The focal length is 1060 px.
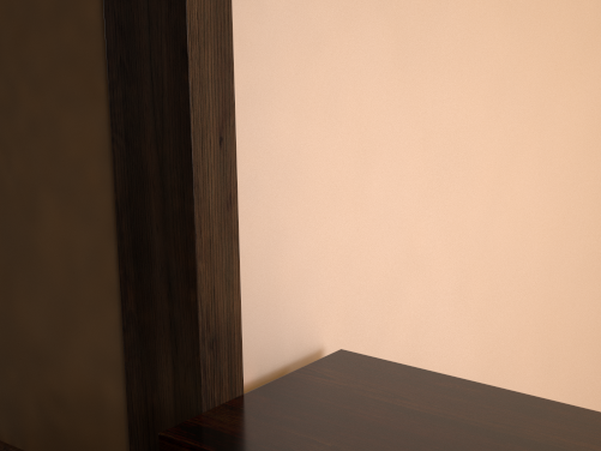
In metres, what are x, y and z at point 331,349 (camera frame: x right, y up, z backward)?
(0.06, -0.24, -2.06)

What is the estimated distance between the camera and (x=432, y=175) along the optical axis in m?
2.27

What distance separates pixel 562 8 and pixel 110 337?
1457 millimetres

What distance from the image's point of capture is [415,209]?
2.24 meters

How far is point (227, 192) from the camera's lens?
5.59ft

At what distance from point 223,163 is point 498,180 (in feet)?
3.31

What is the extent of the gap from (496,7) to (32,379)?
50.5 inches

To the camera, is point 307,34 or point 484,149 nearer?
point 307,34

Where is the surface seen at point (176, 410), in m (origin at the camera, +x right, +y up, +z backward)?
(-0.21, -0.31, -1.76)

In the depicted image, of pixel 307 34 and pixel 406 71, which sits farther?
pixel 406 71

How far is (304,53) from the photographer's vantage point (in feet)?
6.14

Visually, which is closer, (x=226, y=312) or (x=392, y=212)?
(x=226, y=312)

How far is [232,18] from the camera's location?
1663 mm

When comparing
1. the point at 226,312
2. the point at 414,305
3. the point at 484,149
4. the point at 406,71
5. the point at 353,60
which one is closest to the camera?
the point at 226,312

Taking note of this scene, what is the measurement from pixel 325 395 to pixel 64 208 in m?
0.56

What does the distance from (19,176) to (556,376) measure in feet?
5.39

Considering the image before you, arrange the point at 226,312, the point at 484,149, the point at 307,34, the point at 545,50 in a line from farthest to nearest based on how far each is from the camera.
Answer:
1. the point at 545,50
2. the point at 484,149
3. the point at 307,34
4. the point at 226,312

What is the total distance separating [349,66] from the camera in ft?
6.52

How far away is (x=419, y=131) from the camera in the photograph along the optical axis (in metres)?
2.21

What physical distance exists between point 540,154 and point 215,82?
1253mm

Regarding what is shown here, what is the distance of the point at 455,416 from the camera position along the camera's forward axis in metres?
1.70

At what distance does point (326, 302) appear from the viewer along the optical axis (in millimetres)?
2023

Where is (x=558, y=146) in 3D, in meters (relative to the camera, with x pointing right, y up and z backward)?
(0.65, 0.20, -2.75)
